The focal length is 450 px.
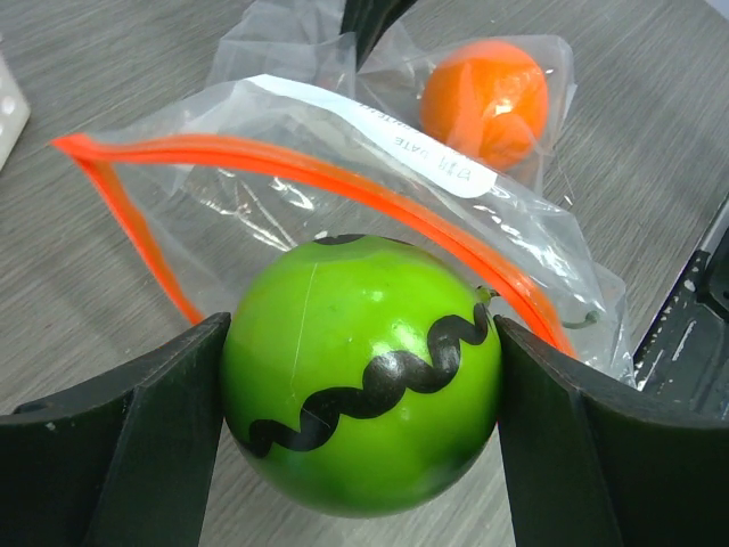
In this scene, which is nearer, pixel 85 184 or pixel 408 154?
pixel 408 154

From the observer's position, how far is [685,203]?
0.351 metres

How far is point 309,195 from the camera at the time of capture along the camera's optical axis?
27.1cm

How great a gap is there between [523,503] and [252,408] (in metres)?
0.071

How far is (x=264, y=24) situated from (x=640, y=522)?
1.131 ft

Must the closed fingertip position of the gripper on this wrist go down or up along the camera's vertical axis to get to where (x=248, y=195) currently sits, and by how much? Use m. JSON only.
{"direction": "up", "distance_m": 0.064}

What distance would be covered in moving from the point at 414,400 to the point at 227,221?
0.187 metres

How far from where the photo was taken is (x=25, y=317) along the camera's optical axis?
0.691 feet

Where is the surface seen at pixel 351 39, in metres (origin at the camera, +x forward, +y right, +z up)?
(0.225, -0.007, 0.120)

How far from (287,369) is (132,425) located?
0.106 feet

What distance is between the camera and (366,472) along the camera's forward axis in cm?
9.9

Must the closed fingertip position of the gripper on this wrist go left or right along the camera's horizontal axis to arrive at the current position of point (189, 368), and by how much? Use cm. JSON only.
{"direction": "left", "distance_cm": 4.0}

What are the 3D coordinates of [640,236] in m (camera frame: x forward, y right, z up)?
(0.326, 0.203, 0.029)

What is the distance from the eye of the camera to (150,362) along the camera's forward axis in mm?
100

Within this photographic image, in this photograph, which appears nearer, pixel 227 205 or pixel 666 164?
pixel 227 205

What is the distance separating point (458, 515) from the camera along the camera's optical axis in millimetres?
226

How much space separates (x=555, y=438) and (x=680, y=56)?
19.26 inches

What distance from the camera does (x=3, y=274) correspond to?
0.215 m

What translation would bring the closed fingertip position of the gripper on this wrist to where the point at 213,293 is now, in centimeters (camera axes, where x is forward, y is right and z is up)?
(8.7, -7.8, 0.7)

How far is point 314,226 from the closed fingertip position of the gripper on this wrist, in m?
0.127

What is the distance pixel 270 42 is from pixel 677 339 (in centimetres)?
34.4

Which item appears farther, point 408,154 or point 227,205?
point 227,205

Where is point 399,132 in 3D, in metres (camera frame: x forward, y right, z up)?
(0.148, 0.011, 0.047)

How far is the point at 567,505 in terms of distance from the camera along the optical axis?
0.283ft

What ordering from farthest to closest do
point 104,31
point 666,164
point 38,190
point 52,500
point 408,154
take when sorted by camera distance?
point 666,164 → point 104,31 → point 38,190 → point 408,154 → point 52,500

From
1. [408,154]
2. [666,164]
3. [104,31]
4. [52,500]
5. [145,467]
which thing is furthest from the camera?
[666,164]

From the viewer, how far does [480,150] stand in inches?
9.95
